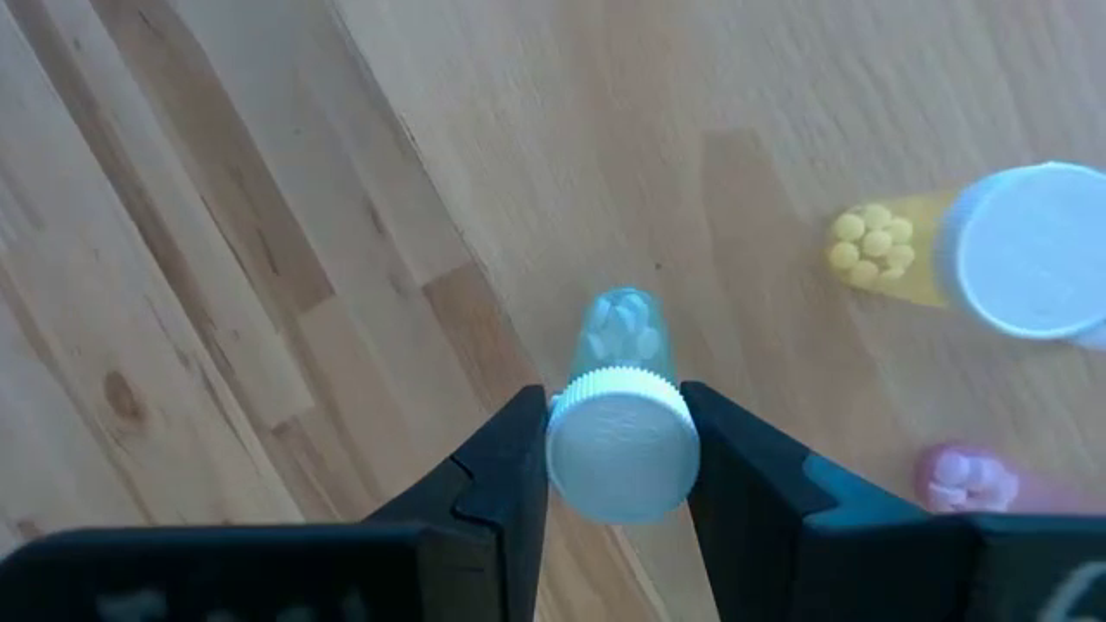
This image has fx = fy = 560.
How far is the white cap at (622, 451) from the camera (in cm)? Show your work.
Actual size ≈ 2.6 cm
Endpoints: (622, 367), (622, 522)
Size in the image = 522 - 367 = 155 px
Depth = focal length * actual size / size in the image = 560 * 2.6 / 155 = 9.4 cm
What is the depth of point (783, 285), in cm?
14.6
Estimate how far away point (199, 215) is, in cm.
31.3
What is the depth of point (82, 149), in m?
0.313
